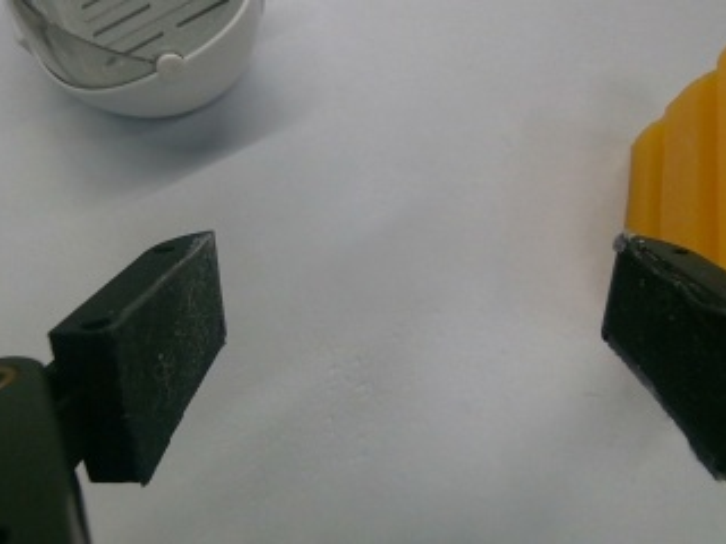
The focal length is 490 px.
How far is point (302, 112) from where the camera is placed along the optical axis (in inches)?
8.93

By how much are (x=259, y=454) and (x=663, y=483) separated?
0.483 ft

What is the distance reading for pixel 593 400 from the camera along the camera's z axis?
0.610 feet

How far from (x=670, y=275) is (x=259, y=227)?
153mm

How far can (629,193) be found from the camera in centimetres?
22.4

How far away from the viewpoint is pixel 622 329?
0.09m

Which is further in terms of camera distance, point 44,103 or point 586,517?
point 44,103

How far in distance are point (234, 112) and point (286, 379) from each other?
0.403 ft

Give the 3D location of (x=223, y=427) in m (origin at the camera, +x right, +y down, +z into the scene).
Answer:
(-0.048, 0.053, 0.171)

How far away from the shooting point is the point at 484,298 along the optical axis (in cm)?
19.9

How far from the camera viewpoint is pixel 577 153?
0.763ft

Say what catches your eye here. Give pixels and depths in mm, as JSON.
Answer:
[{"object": "white dish", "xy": [137, 57], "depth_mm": 183}]

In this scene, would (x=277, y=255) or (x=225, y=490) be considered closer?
(x=225, y=490)

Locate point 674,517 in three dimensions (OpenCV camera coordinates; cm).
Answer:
(11.3, 8.9, 17.2)

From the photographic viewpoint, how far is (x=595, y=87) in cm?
25.1

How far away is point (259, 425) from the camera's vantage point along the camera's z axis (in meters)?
0.17

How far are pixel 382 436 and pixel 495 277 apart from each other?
0.08 m

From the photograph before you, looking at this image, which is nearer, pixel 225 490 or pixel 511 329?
pixel 225 490
